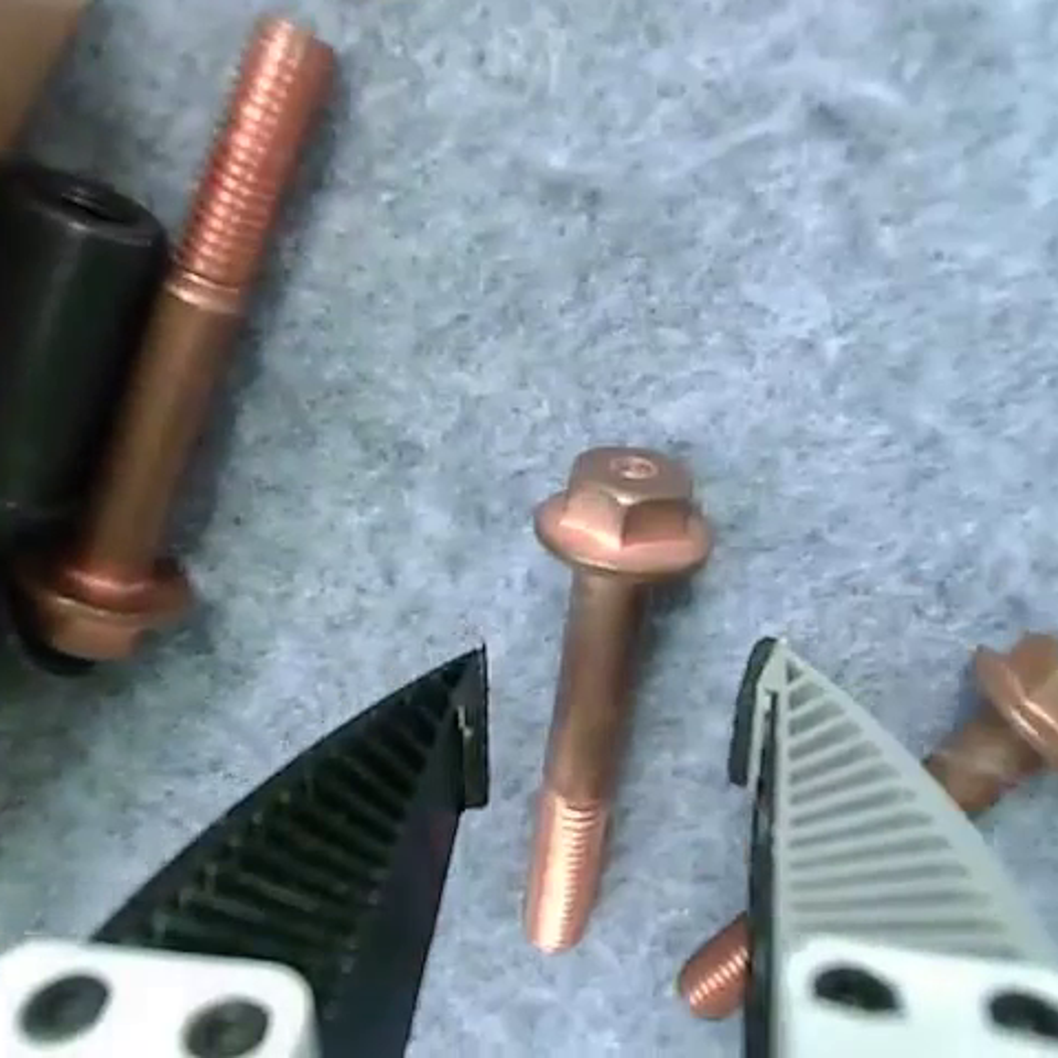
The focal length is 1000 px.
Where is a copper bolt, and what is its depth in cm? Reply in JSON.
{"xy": [117, 589], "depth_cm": 11.6}
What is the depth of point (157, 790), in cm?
13.5
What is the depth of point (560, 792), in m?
0.130
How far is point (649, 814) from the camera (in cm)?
13.7
